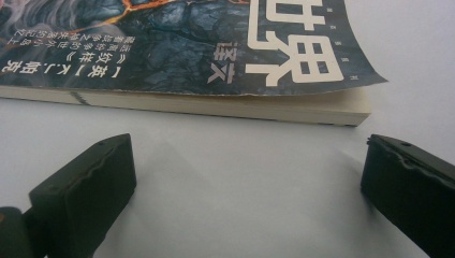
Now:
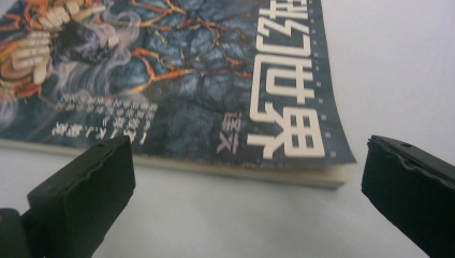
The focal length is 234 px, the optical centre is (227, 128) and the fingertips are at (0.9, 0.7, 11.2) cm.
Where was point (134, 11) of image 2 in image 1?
out of view
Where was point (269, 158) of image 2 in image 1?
[274, 86]
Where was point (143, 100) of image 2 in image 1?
[117, 32]
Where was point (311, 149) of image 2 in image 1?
[326, 74]
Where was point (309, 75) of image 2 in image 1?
[318, 1]
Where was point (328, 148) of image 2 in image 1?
[347, 72]
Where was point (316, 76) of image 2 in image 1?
[326, 2]
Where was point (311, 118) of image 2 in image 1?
[323, 45]
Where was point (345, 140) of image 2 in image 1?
[367, 63]
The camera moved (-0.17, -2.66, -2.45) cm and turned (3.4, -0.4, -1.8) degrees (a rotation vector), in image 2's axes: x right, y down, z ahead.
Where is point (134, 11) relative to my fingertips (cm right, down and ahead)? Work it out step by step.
In image 1: out of view, so can't triangulate
Estimated depth ≈ 19.4 cm
Right of the camera = (x - centre x) · depth / focal length = (134 - 227) · 19.4 / 234 = -7.7 cm
Down from the camera = (y - centre y) · depth / focal length = (11 - 128) · 19.4 / 234 = -9.7 cm
Offset = (right, down, depth) - fingertips = (-7.7, -9.7, 19.4) - (0.9, 0.7, 11.2) = (-8.6, -10.4, 8.2) cm
Between the fingers? no
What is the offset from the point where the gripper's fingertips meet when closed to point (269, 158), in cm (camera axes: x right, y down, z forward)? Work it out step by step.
In image 1: (274, 86)
Lens distortion: small
With the camera's turn undone = (274, 86) rotated by (-3.4, 0.4, 1.8) degrees = (276, 102)
Disparity in y = 102 - 158 = -56 px
Pixels from centre = 102 - 128 = -26 px
Depth = (focal length · move down - pixels from centre · move ahead) / disparity = (234 · (-2.66) - (-26) · (-2.45)) / (-56) = (-622.44 - 63.7) / (-56) = -686.14 / (-56) = 12.3 cm
Right of the camera = (x - centre x) · depth / focal length = (269 - 227) · 12.3 / 234 = 2.2 cm
Down from the camera = (y - centre y) · depth / focal length = (158 - 128) · 12.3 / 234 = 1.6 cm
Offset = (right, down, depth) - fingertips = (2.2, 1.6, 12.3) - (0.9, 0.7, 11.2) = (1.3, 0.9, 1.1) cm
Between the fingers? maybe
